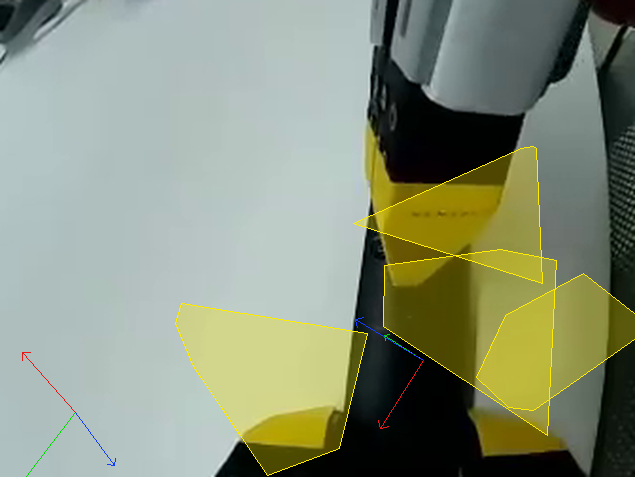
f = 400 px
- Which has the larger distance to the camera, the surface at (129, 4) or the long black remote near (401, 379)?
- The surface at (129, 4).
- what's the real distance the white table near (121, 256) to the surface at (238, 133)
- About 90 mm.
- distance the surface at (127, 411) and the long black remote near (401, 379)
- I'd say 117 mm.
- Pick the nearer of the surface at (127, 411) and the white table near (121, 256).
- The nearer one is the surface at (127, 411).
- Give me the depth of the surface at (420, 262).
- 99 mm.
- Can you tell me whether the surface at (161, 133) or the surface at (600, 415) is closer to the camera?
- I'd say the surface at (600, 415).
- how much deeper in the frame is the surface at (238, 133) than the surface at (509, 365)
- The surface at (238, 133) is 87 mm farther back.
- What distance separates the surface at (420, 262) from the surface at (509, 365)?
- I'd say 63 mm.
